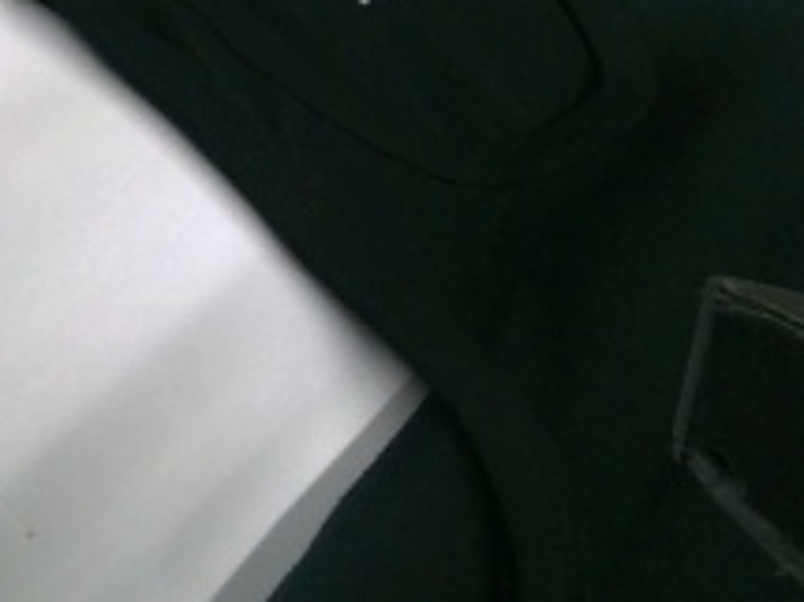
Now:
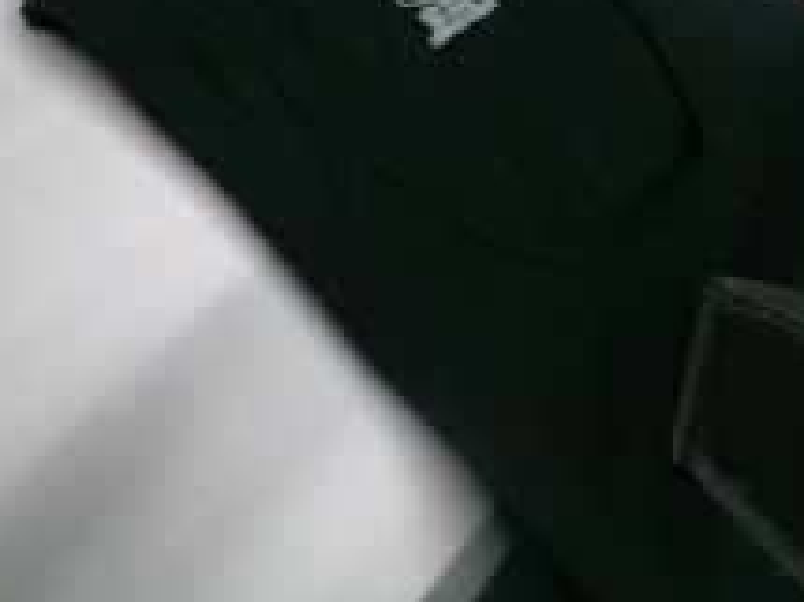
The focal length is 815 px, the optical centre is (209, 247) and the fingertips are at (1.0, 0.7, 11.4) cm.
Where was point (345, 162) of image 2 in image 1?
[281, 100]
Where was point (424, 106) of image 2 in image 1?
[352, 53]
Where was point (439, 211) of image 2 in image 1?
[363, 138]
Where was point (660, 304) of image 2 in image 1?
[555, 210]
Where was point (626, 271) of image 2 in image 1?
[527, 184]
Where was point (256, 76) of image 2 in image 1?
[203, 31]
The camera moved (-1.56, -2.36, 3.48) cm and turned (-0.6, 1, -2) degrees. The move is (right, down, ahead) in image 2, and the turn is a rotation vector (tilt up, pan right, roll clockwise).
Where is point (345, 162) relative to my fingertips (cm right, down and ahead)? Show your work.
Same point in image 1: (281, 100)
Lens distortion: small
Corrected for the turn = (281, 100) rotated by (0.6, -1, 2) degrees = (272, 94)
Parallax in x = 272 - 345 = -73 px
Pixels from centre = 272 - 209 = 63 px
Depth = (focal length * move right - pixels from centre * move ahead) / parallax = (815 * (-1.56) - 63 * 3.48) / (-73) = (-1271.4 - 219.24) / (-73) = -1490.64 / (-73) = 20.4 cm
Right of the camera = (x - centre x) * depth / focal length = (345 - 209) * 20.4 / 815 = 3.4 cm
Down from the camera = (y - centre y) * depth / focal length = (162 - 247) * 20.4 / 815 = -2.1 cm
From the fingertips = (right, down, depth) - fingertips = (3.4, -2.1, 20.4) - (1.0, 0.7, 11.4) = (2.4, -2.8, 9.0) cm
Between the fingers? no
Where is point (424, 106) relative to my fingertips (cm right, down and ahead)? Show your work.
Same point in image 1: (352, 53)
Lens distortion: small
Corrected for the turn = (352, 53) rotated by (0.6, -1, 2) degrees = (345, 49)
Parallax in x = 345 - 424 = -79 px
Pixels from centre = 345 - 209 = 136 px
Depth = (focal length * move right - pixels from centre * move ahead) / parallax = (815 * (-1.56) - 136 * 3.48) / (-79) = (-1271.4 - 473.28) / (-79) = -1744.68 / (-79) = 22.1 cm
Right of the camera = (x - centre x) * depth / focal length = (424 - 209) * 22.1 / 815 = 5.8 cm
Down from the camera = (y - centre y) * depth / focal length = (106 - 247) * 22.1 / 815 = -3.8 cm
From the fingertips = (right, down, depth) - fingertips = (5.8, -3.8, 22.1) - (1.0, 0.7, 11.4) = (4.8, -4.5, 10.7) cm
Between the fingers? no
